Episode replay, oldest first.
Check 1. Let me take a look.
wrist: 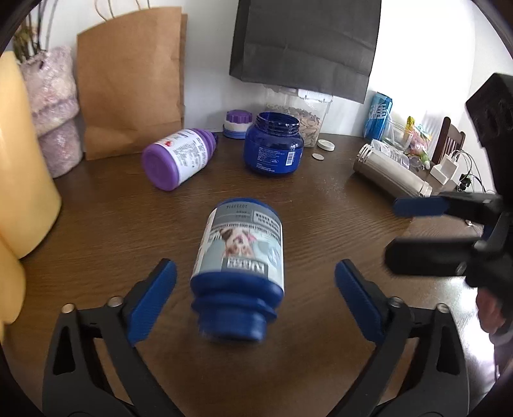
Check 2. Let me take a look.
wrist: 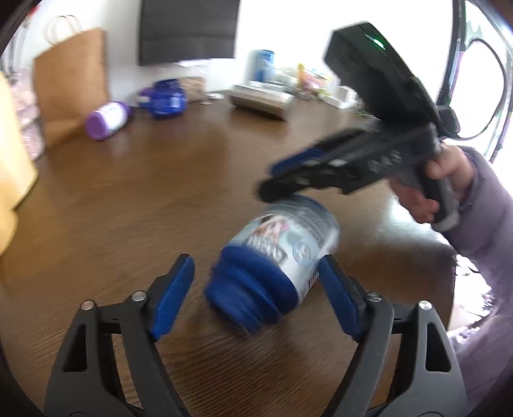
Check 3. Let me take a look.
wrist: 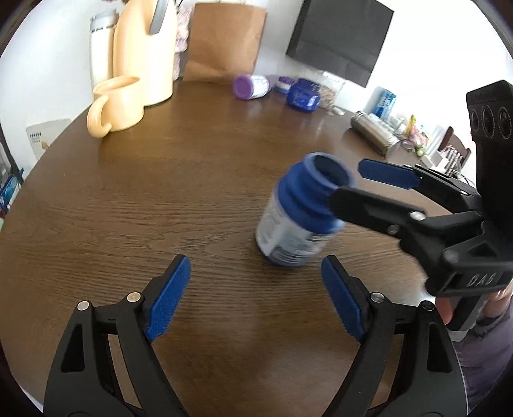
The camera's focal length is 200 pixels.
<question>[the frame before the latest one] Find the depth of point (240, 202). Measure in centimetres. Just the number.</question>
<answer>22</answer>
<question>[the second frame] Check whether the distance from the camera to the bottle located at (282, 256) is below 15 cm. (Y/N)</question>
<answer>Y.</answer>
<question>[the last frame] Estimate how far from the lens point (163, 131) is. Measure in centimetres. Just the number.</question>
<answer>27</answer>
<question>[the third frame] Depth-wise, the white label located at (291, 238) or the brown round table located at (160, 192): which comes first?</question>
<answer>white label</answer>
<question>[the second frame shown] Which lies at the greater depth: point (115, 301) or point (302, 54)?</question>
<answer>point (302, 54)</answer>
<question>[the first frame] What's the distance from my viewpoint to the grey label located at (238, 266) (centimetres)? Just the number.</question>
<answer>11</answer>
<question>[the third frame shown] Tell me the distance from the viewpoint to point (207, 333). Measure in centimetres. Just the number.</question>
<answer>13</answer>
